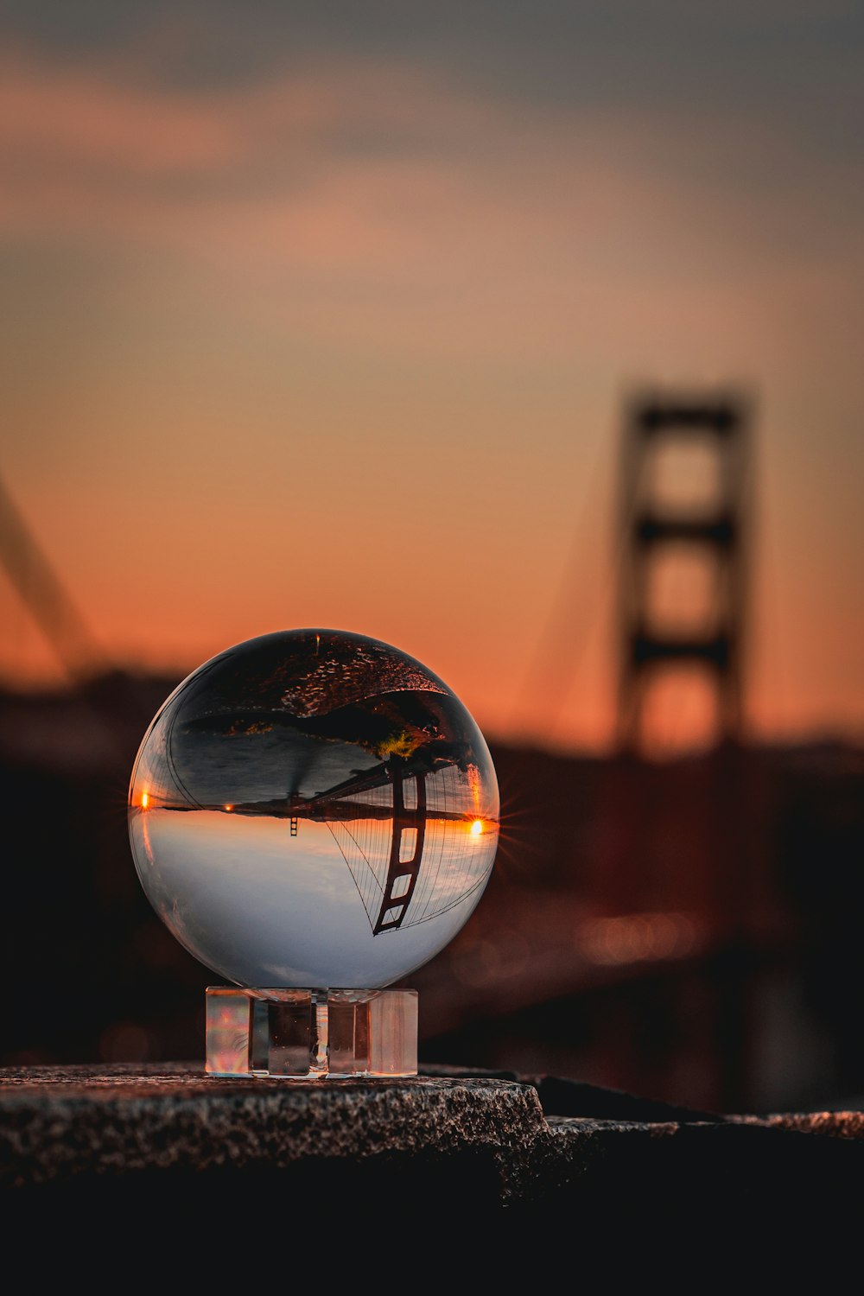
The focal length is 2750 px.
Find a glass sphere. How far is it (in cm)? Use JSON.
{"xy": [313, 811], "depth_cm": 59.2}
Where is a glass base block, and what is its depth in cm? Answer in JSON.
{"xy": [311, 1032], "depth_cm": 60.5}
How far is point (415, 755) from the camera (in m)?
0.607
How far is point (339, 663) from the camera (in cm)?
61.7
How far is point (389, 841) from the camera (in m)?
0.598
